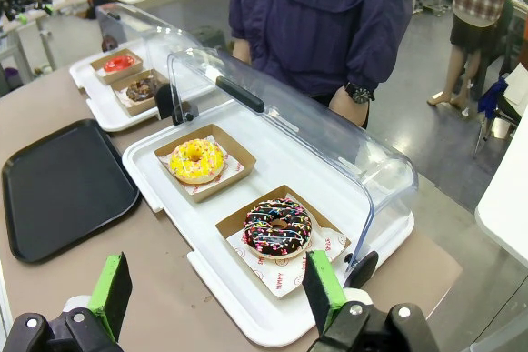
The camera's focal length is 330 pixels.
Sliding the dark sprinkled donut at (280, 239) over to the yellow donut at (197, 160) would move it in the image in this vertical direction: up.
To place the yellow donut at (197, 160) at the dark sprinkled donut at (280, 239), the robot would have to move it horizontally to the right in the image.
Vertical direction of the black tray at (68, 186) from the dark sprinkled donut at (280, 239) in the frame: up
